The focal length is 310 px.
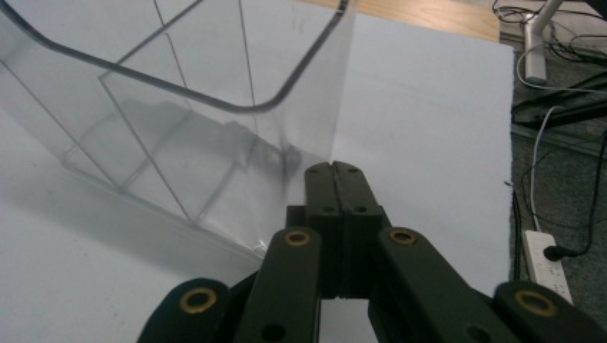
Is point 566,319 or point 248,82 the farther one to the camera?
point 248,82

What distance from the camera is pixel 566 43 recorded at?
1.304 meters

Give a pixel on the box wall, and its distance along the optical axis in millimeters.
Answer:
[215,86], 192 millimeters

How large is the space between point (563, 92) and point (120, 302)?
4.788ft

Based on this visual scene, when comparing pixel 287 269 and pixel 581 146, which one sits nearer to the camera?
pixel 287 269

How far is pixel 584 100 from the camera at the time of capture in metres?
1.097

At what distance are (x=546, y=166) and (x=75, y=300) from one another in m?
1.177

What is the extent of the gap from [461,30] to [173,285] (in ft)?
0.962

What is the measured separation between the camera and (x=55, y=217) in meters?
0.139

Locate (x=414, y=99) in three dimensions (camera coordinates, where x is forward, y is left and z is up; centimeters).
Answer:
(19.0, -6.9, 4.5)

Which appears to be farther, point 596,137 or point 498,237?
point 596,137

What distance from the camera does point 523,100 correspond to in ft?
3.616

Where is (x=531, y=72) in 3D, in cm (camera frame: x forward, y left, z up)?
(115.0, -85.7, 37.4)

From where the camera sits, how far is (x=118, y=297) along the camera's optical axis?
12.1 centimetres

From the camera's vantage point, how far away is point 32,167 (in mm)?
154

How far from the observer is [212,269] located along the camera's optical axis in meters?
0.128

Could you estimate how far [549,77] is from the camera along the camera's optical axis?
1.176 metres

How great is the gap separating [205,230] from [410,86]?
14.9 cm
